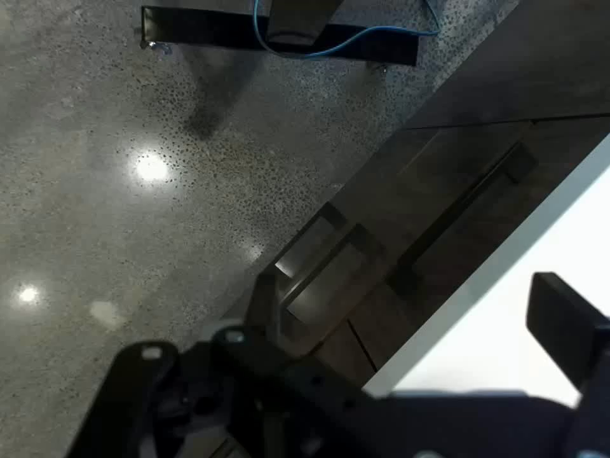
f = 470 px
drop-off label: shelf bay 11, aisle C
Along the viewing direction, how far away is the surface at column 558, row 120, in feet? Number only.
1.8
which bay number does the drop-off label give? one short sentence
The label gives bay 11.
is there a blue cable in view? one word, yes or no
Yes
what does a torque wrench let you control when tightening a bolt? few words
How much torque is applied
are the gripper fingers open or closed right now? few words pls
Open, fingers wide apart
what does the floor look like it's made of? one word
Concrete
